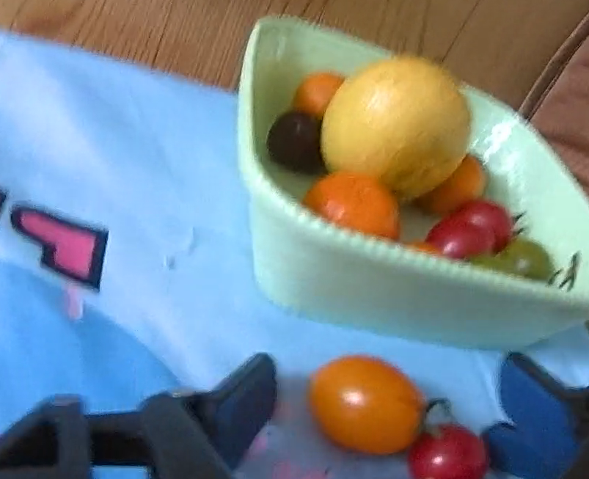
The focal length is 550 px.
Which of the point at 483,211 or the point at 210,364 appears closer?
the point at 210,364

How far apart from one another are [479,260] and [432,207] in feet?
0.134

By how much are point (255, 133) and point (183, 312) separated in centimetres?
6.2

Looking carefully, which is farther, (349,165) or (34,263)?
(349,165)

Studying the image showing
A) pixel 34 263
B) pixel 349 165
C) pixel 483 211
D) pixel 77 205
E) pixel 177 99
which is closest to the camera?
pixel 34 263

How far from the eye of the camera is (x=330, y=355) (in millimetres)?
183

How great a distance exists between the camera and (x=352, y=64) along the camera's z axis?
0.279 meters

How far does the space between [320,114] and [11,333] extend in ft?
0.548

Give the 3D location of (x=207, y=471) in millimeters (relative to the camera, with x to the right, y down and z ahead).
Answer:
(-14, 34, 75)

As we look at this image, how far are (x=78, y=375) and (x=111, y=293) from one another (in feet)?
0.106

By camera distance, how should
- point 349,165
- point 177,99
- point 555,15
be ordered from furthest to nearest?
1. point 555,15
2. point 177,99
3. point 349,165

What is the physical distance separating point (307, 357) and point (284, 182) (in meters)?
0.090

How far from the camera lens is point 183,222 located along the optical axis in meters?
0.202

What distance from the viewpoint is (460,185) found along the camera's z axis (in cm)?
24.8

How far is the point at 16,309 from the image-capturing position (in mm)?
150

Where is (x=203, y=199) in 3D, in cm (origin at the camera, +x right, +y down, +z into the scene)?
(-3.6, -1.6, 21.6)

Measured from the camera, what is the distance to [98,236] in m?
0.182

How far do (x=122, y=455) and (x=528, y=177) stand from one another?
252mm

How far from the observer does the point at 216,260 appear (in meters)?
0.195

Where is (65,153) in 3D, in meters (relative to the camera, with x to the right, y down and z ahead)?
(-0.092, -0.033, 0.202)

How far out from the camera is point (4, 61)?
0.226m

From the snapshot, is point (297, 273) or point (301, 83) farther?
point (301, 83)

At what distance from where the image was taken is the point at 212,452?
3.22 inches
